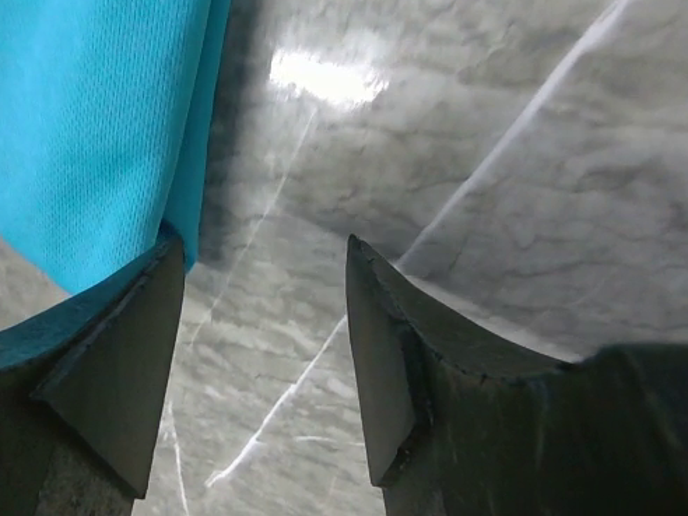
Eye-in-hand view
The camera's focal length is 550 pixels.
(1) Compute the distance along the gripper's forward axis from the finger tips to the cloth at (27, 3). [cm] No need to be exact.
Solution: 6
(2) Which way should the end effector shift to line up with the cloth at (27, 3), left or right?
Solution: left
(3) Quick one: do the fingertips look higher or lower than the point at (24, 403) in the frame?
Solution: higher
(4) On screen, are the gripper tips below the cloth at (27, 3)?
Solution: yes
